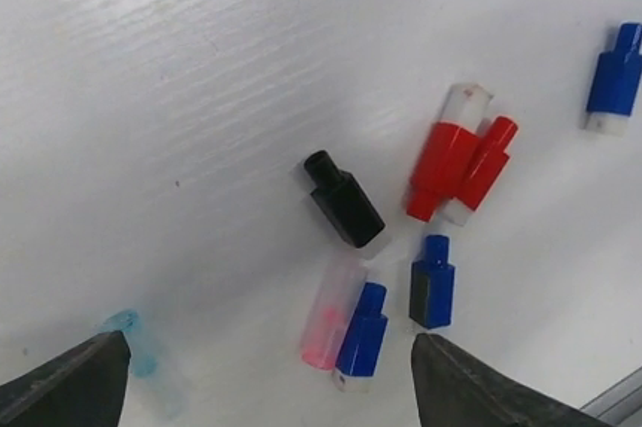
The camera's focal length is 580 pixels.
Horizontally, the small blue plastic cap seen at (434, 243) is offset from the gripper to the right.
To reach the small blue plug seen at (431, 273), the hand has to go right.
